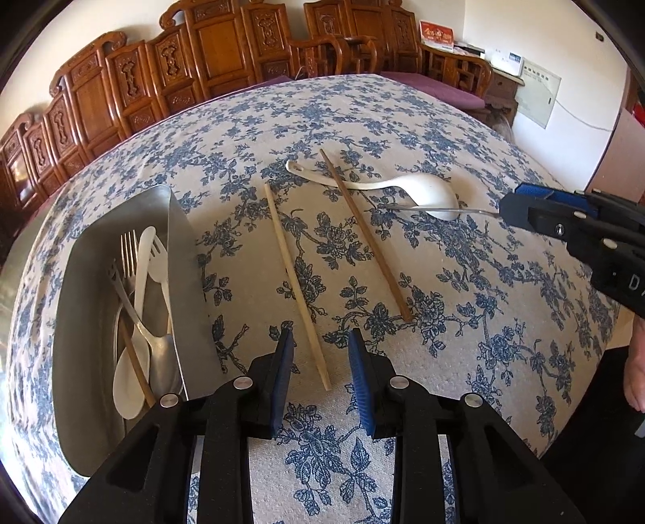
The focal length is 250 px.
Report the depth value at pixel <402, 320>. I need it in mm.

153mm

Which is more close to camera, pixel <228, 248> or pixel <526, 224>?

Pixel <526, 224>

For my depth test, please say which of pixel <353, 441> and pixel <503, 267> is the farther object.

Pixel <503, 267>

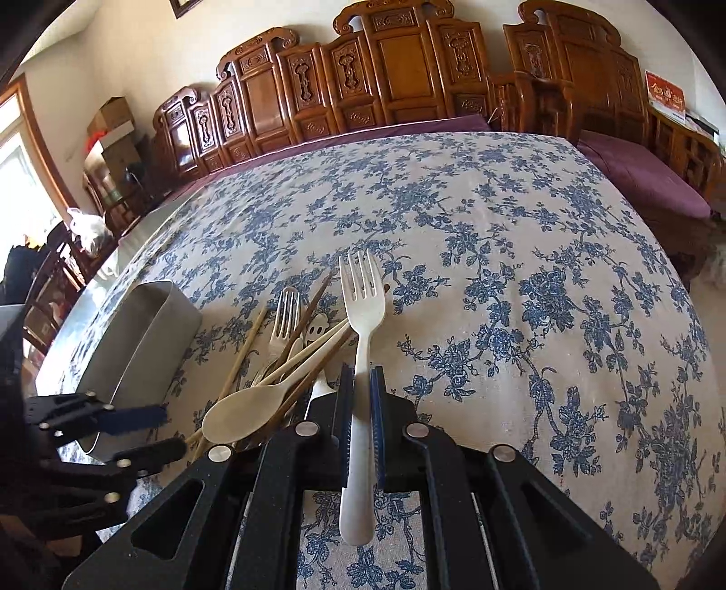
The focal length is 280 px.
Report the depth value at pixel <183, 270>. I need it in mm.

373mm

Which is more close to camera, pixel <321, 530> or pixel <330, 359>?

Pixel <321, 530>

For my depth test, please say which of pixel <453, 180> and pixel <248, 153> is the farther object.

Pixel <248, 153>

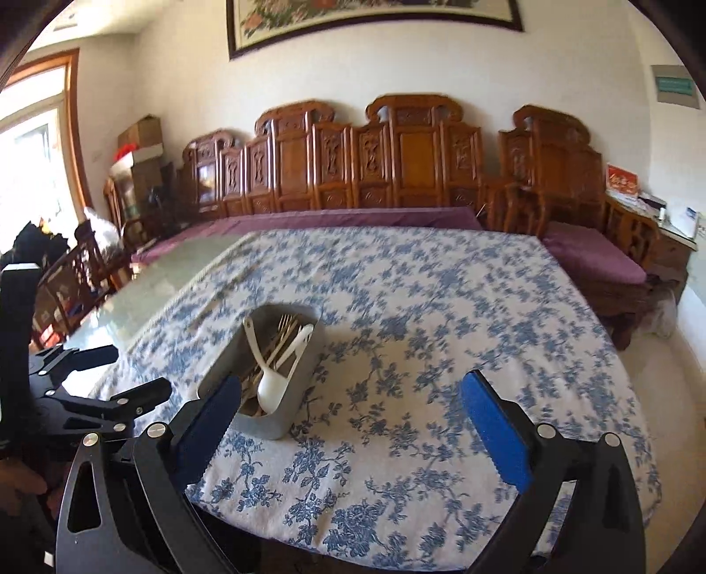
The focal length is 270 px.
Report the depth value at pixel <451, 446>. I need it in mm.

261mm

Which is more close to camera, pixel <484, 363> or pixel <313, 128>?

Pixel <484, 363>

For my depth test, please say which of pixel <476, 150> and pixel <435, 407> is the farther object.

Pixel <476, 150>

